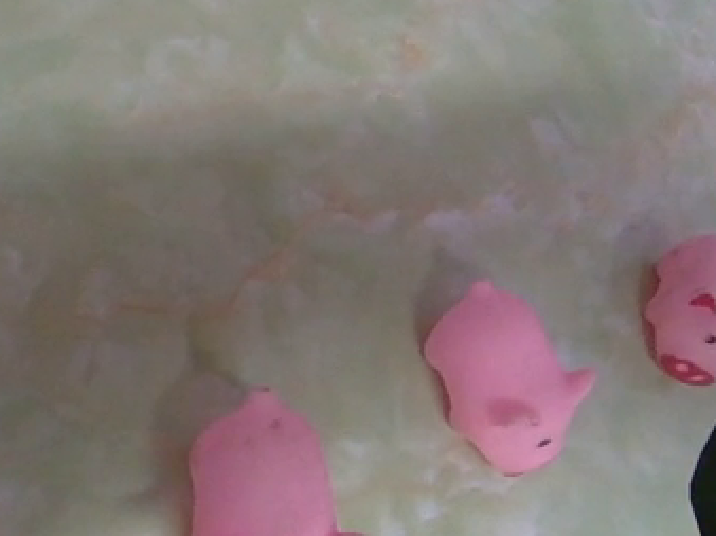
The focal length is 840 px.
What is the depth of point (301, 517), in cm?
17.0
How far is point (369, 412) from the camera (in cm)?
21.4
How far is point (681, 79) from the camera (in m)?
0.332
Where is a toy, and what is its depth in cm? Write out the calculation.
Position in the image: (507, 384)
Edges: (441, 318), (564, 435)
Size in the image = sqrt((564 - 441)^2 + (435 - 318)^2) = 170 px
Actual size ≈ 4.1 cm
Distance from the camera = focal length * actual size / size in the image = 840 * 4.1 / 170 = 20.3 cm
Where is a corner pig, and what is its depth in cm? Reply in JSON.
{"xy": [704, 327], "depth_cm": 24.8}
